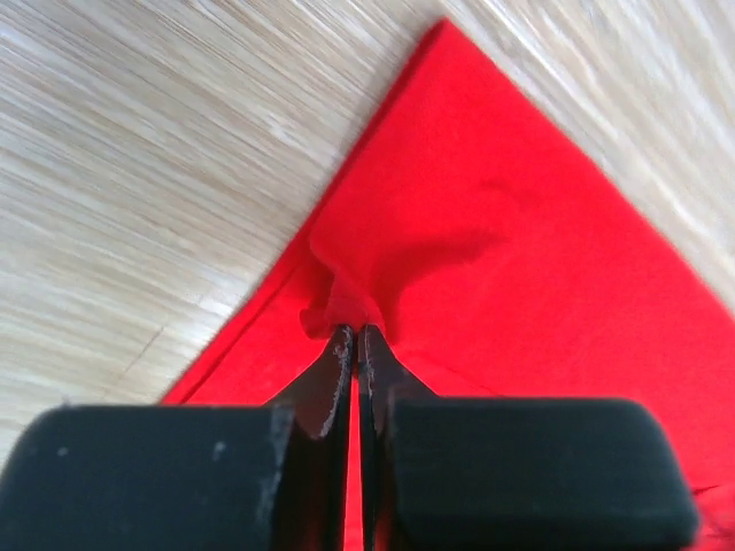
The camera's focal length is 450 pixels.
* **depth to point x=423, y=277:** 18.1 centimetres
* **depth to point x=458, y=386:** 21.9 centimetres
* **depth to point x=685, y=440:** 30.2 centimetres
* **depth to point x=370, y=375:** 9.8 centimetres
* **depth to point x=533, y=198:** 18.6 centimetres
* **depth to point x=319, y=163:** 15.8 centimetres
